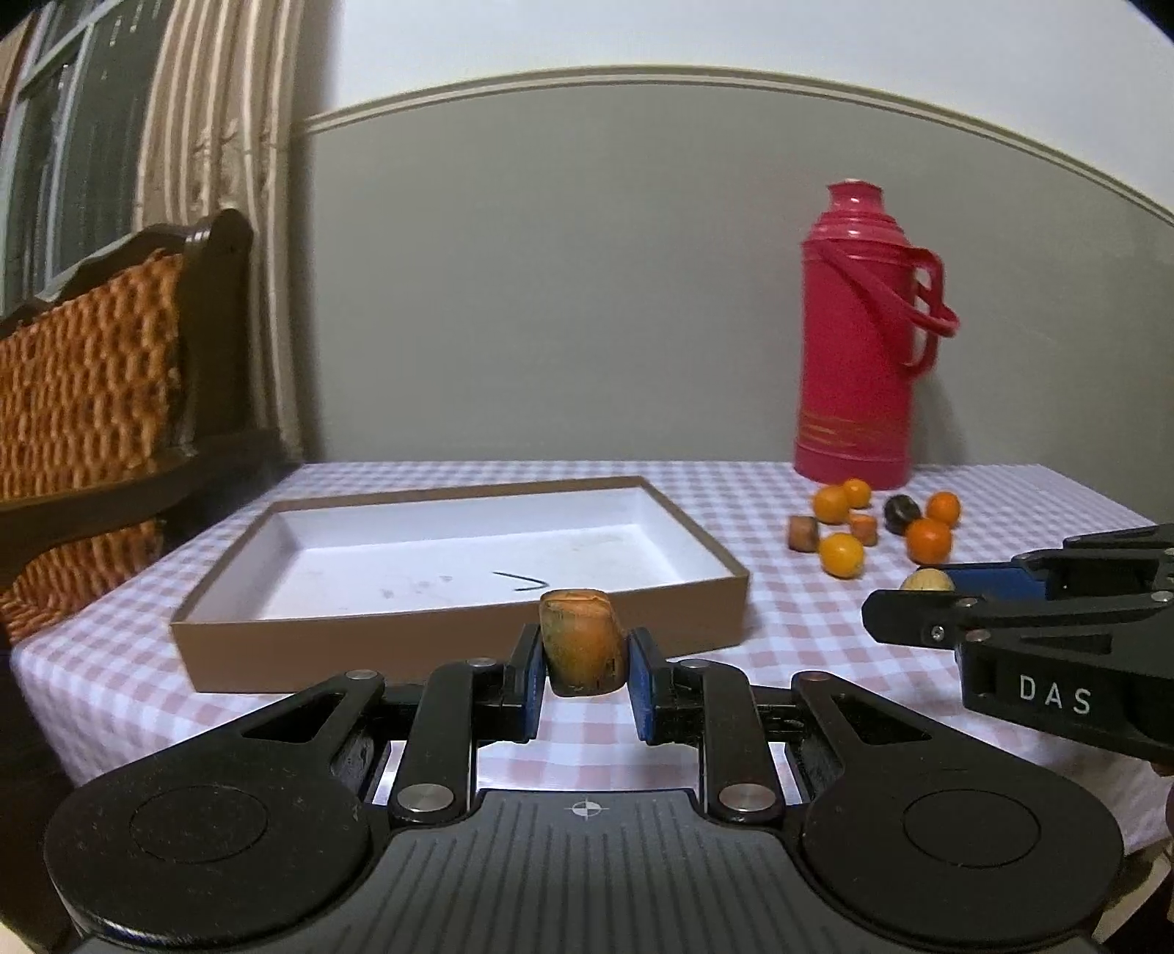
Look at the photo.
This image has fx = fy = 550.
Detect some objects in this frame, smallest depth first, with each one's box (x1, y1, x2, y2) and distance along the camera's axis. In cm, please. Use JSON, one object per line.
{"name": "orange fruit", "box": [818, 533, 865, 579], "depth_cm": 37.1}
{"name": "orange fruit", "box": [905, 517, 952, 565], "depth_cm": 37.5}
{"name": "brown cardboard box", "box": [172, 477, 749, 692], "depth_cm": 37.6}
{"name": "brown cube", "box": [788, 515, 820, 553], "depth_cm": 41.7}
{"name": "brown cube", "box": [849, 513, 878, 547], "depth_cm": 42.7}
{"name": "dark green round fruit", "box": [883, 494, 922, 536], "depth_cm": 44.3}
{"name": "orange fruit", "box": [925, 492, 962, 528], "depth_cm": 44.6}
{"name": "orange fruit", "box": [812, 485, 850, 525], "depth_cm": 47.3}
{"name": "orange fruit", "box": [842, 478, 872, 509], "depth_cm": 50.8}
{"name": "red thermos", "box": [795, 180, 958, 489], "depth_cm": 51.2}

